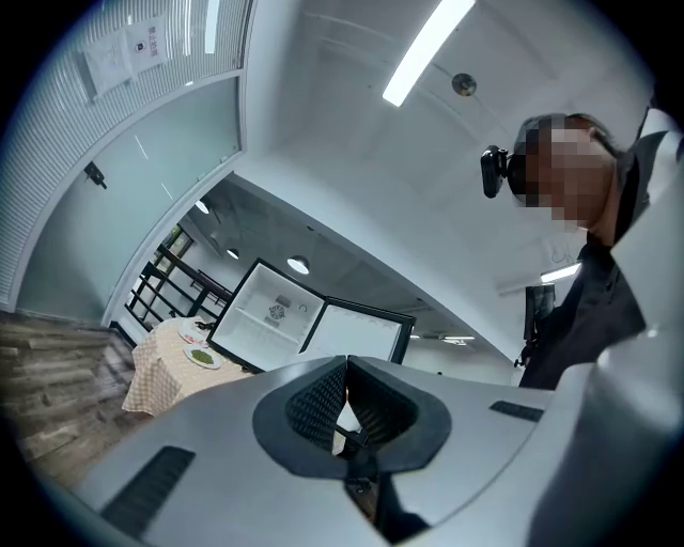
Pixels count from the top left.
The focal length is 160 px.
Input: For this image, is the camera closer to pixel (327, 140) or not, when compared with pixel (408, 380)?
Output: No
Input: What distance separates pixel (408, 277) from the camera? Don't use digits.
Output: Seven feet
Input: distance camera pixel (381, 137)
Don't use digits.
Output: Six feet
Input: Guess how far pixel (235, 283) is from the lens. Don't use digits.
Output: Fourteen feet
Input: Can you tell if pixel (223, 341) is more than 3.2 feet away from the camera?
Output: No
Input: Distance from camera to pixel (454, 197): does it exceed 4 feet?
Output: Yes
